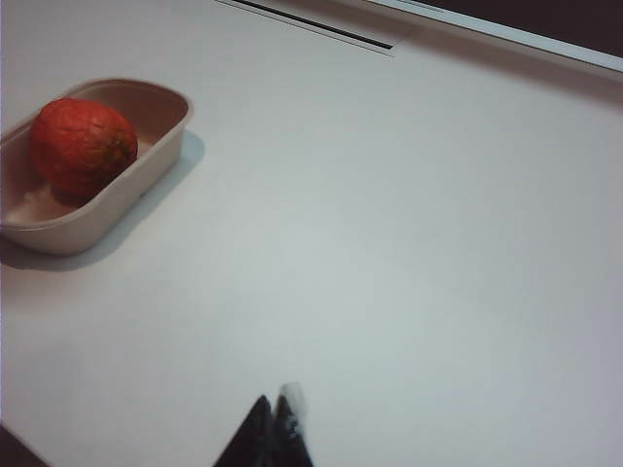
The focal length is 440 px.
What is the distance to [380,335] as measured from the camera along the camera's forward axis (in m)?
0.295

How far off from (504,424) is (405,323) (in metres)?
0.082

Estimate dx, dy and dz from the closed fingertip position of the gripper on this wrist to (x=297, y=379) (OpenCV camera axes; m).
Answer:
(-0.003, 0.053, 0.174)

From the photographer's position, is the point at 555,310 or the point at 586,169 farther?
the point at 586,169

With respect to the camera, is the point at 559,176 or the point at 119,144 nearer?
the point at 119,144

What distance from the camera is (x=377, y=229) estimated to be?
364 mm

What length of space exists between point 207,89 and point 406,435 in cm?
40.7

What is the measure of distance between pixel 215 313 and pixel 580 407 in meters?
0.236

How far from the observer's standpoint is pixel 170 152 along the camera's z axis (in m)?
0.368

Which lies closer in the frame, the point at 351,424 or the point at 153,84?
the point at 351,424

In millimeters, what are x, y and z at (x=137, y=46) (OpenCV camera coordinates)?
(-225, -234, 560)

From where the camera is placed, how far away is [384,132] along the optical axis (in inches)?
18.26

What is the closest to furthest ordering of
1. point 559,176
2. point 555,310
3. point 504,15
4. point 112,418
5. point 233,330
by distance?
1. point 112,418
2. point 233,330
3. point 555,310
4. point 559,176
5. point 504,15

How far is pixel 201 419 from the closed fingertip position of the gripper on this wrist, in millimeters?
177

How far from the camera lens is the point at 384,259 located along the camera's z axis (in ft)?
1.122

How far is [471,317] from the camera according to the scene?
12.23 inches

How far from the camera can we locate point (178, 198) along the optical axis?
0.373 metres

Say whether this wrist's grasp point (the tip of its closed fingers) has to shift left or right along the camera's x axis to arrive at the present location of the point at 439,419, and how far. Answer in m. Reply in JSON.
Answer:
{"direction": "right", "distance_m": 0.080}

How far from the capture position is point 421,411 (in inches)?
10.31

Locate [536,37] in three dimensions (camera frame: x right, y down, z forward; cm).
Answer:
(30.4, -27.0, 61.6)

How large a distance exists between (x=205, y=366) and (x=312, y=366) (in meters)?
0.066

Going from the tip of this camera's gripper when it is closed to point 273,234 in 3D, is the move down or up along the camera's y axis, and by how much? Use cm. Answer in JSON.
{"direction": "up", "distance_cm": 3.5}

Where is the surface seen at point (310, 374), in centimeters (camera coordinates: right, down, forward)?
(-0.4, 8.7, 27.3)

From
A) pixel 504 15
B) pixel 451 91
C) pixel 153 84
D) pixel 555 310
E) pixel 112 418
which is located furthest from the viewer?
pixel 504 15

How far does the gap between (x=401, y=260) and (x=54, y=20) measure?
1.890 ft

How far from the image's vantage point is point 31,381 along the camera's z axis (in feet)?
0.843

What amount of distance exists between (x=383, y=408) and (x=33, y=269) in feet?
0.835
